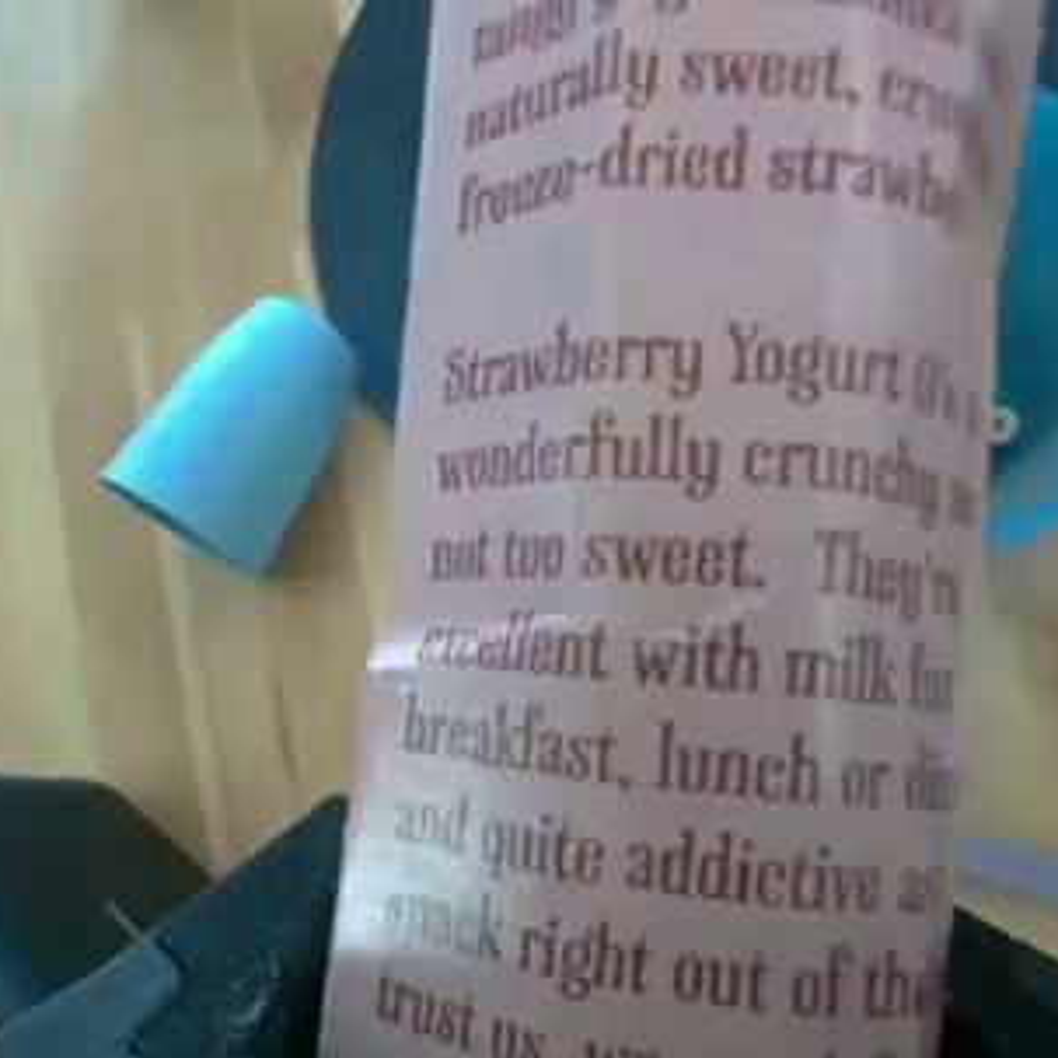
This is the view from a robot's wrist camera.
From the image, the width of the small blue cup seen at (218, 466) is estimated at 6.5 cm.
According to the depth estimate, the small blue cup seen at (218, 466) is 43.6 cm from the camera.
